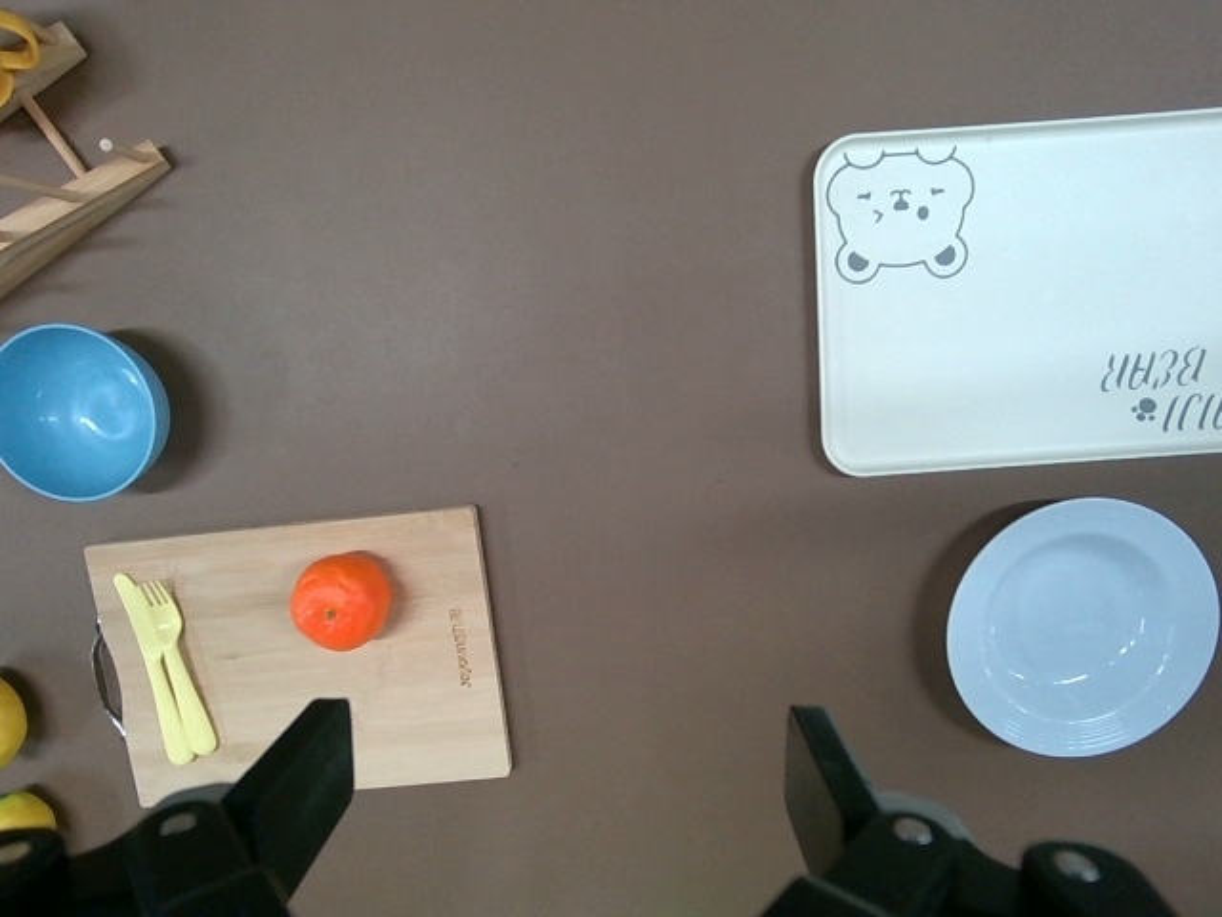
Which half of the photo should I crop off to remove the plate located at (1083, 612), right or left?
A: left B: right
B
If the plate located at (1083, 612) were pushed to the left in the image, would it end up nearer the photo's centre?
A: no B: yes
B
